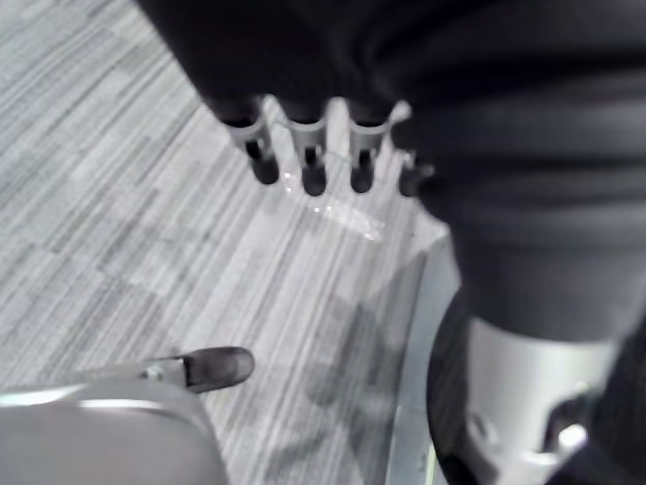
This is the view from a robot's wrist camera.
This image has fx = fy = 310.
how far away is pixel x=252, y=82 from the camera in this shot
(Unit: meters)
0.083 meters.
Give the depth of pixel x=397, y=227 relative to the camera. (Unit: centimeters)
77.3 centimeters.
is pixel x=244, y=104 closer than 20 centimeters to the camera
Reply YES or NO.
YES.
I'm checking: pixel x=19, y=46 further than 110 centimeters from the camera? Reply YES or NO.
NO.
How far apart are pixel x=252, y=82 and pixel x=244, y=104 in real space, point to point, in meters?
0.020 meters.
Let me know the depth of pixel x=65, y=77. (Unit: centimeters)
61.6 centimeters.
